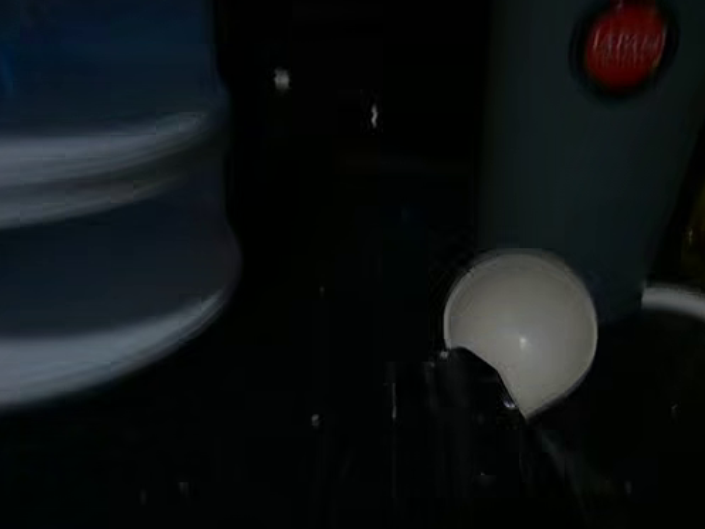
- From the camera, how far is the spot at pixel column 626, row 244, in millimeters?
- The depth is 314 millimeters.
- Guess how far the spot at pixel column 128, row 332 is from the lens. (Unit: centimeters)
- The spot at pixel column 128, row 332 sits about 30 centimeters away.
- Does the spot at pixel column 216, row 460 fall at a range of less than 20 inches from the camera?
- yes
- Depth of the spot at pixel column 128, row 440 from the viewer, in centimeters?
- 26 centimeters or so.
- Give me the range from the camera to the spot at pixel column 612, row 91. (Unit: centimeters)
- That's 27 centimeters.
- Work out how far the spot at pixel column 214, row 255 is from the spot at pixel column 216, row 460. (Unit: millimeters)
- Best guess: 135 millimeters.
